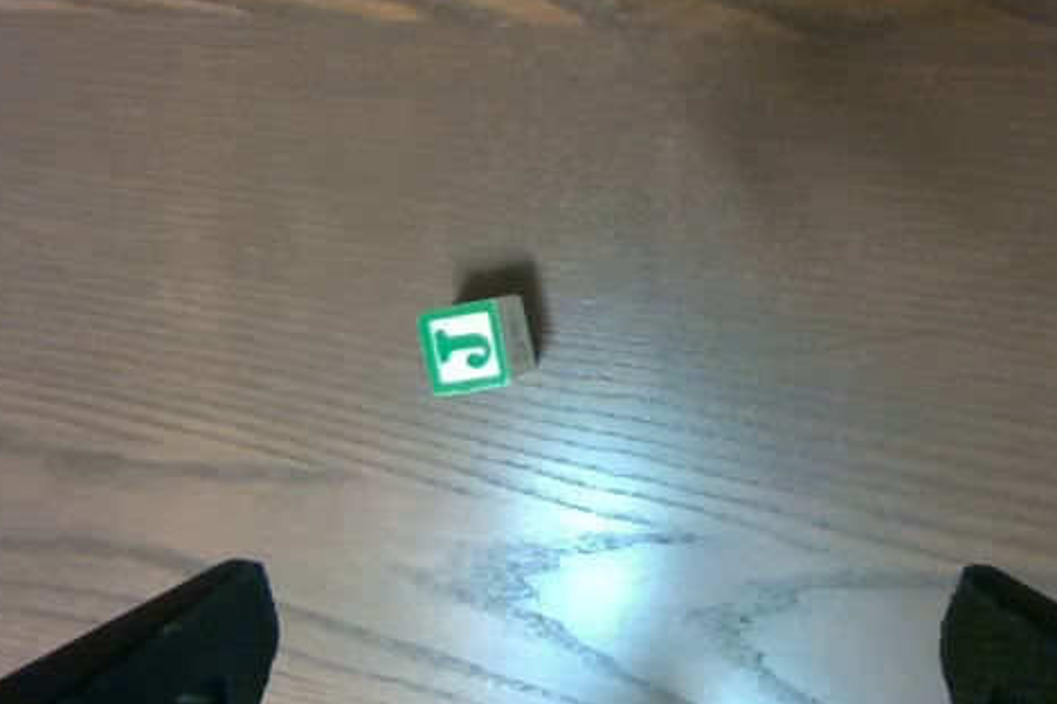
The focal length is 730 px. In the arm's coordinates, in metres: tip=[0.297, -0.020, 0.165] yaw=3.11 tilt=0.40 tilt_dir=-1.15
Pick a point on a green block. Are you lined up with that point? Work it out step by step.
Green block: pixel (477, 352)
Where the gripper would land: (685, 392)
Gap right in the image ≈ -0.068 m
Gap up in the image ≈ 0.016 m
Image right, in the arm's axes = (cos(yaw), sin(yaw)) = (cos(3.11), sin(3.11)) = (-1.000, 0.032)
Image up, in the arm's axes = (-sin(yaw), cos(yaw)) = (-0.032, -1.000)
Move = gap right · image right + gap up · image up = -0.068 · (-1.000, 0.032) + 0.016 · (-0.032, -1.000) = (0.067, -0.018) m
Goal = tip + move = (0.297, -0.020) + (0.067, -0.018) = (0.364, -0.038) m
Length of the move = √(0.067² + (-0.018)²) = 0.069 m
Lined up (within 0.02 m)? 0.069 ≥ 0.02, so no
